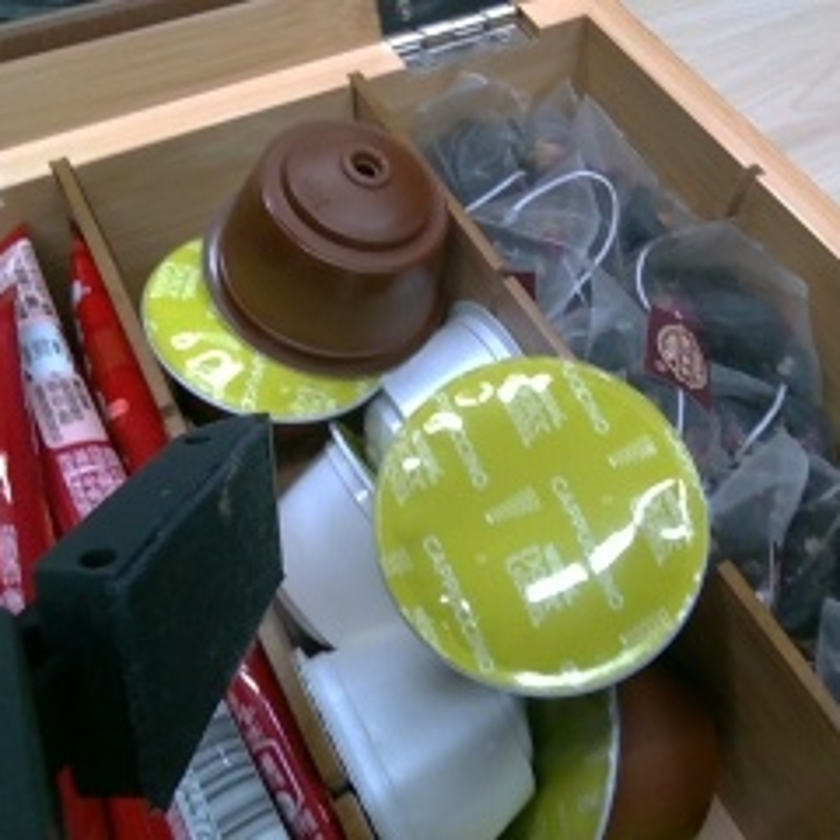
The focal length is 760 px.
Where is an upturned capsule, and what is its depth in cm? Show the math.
Position in the image: (330, 246)
Opposite edges: (276, 354), (407, 147)
Apparent span = √((407 − 276)² + (354 − 147)²) = 245 px
Real span ≈ 4.9 cm
Distance = focal length × real span ÷ apparent span = 760 × 4.9 ÷ 245 = 15.2 cm
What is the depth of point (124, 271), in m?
0.19
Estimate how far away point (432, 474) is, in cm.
12.4
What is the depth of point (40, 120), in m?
0.17
